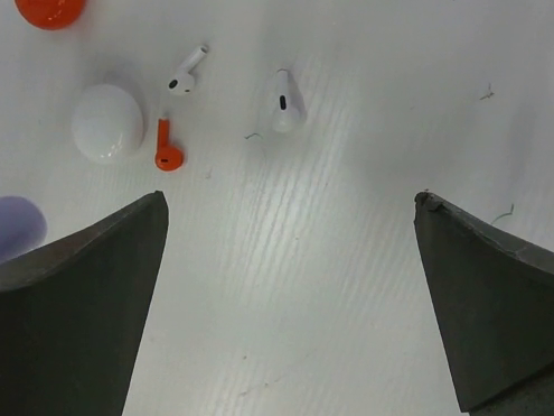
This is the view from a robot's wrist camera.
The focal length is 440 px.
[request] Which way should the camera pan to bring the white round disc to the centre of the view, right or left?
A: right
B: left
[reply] B
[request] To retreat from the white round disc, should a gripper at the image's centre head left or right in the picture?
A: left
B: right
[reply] B
